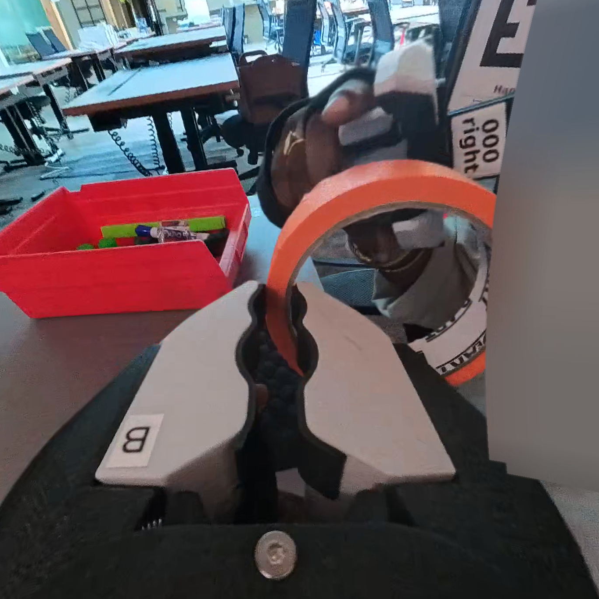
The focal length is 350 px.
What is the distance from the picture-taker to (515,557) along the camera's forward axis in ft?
0.174

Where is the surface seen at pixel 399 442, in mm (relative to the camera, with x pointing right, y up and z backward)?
(19, -28, -69)

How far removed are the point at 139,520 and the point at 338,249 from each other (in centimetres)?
48.1

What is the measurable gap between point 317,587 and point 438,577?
1.6cm

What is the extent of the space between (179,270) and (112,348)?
120mm

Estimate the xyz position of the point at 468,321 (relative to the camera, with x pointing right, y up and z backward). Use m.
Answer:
(0.072, -0.010, -0.158)

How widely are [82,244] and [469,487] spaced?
1.936 ft

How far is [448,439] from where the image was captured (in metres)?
0.070

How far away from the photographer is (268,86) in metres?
1.847

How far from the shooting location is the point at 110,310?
17.22 inches

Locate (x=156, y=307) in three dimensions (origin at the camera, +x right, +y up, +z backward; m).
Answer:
(-0.181, -0.010, -0.433)

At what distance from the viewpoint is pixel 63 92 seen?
4.630m

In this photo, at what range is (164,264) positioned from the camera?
380mm

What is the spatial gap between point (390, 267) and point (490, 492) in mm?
302

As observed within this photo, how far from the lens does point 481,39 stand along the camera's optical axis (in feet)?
1.952

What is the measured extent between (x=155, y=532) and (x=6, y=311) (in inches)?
22.43

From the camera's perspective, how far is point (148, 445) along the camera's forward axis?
0.217 ft

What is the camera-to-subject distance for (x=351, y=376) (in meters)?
0.084
